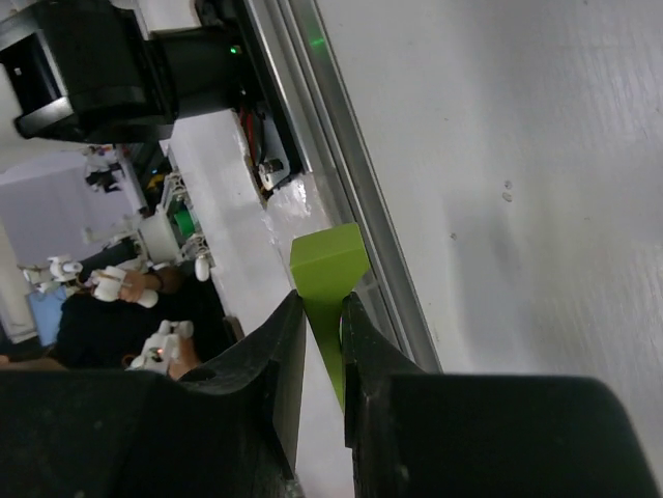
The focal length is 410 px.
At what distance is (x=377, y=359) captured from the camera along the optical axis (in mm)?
83

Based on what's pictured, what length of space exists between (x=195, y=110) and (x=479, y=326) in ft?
0.832

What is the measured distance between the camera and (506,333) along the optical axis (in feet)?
0.621

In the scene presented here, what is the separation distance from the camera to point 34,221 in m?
2.724

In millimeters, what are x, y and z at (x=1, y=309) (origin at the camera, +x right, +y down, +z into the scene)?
(-1980, 372, 2346)

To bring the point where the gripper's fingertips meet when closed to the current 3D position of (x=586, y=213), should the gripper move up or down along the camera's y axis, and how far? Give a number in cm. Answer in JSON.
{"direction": "up", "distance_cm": 3.0}

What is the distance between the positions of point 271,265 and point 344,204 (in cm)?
19.8

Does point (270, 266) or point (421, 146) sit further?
point (270, 266)

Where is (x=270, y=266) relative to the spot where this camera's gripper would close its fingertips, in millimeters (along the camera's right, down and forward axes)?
(-74, 4, 317)

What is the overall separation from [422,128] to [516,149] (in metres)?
0.051

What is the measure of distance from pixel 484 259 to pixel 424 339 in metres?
0.084

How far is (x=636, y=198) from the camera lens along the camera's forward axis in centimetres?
12.3

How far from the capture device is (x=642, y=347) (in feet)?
0.448

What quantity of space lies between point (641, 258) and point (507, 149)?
0.194 ft

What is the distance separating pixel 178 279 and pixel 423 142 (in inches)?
36.43

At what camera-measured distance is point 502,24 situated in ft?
0.460

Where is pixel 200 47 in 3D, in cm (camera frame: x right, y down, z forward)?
(-10.2, -14.4, 29.3)

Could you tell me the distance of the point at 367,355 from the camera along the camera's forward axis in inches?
3.37

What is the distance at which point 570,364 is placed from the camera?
0.164 m

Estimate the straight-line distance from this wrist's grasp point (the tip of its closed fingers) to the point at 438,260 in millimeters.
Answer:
86

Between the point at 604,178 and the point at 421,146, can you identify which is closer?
the point at 604,178

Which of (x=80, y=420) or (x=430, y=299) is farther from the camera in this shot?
(x=430, y=299)

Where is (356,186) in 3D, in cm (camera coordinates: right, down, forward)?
(1.1, -3.9, 26.9)

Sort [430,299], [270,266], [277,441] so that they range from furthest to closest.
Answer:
[270,266]
[430,299]
[277,441]

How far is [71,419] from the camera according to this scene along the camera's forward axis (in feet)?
0.104

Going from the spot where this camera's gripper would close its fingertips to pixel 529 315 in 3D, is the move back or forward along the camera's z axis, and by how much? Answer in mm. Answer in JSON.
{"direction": "forward", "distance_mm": 24}

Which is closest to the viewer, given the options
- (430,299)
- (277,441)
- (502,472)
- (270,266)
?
(502,472)
